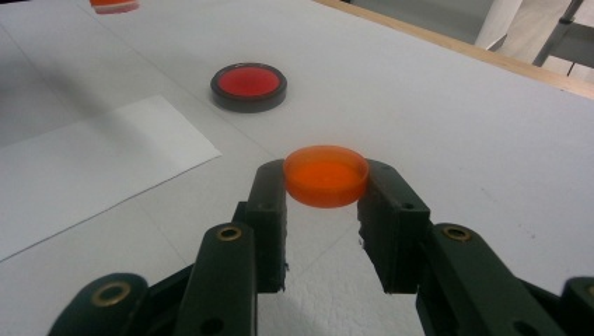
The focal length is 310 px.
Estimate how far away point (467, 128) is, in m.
0.262
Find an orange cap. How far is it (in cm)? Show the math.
Position in the image: (325, 174)
Endpoints: (285, 177), (369, 177)
Size in pixels = 369 - 285 = 84 px
Actual size: about 2.3 cm
Depth = focal length * actual size / size in pixels = 310 * 2.3 / 84 = 8.5 cm
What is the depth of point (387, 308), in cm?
15.0
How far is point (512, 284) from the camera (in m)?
0.049
